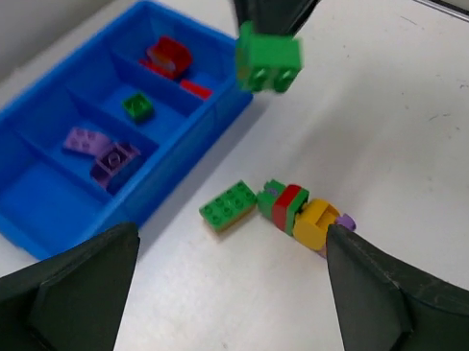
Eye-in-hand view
Keeping the small green lego seen at (138,106) visible while masking the small green studded plastic brick seen at (230,205), from which side of the image should a card slide in: right or left?
Answer:
right
In pixel coordinates with the origin at the top-left and y increasing downward, which has the larger y value: the small green lego seen at (138,106) or the small green studded plastic brick seen at (230,205)?
Answer:
the small green studded plastic brick
With x increasing to the right across the image, is the x-coordinate of the small green lego seen at (138,106) greater than that of the small green studded plastic brick seen at (230,205)?
Answer:
no
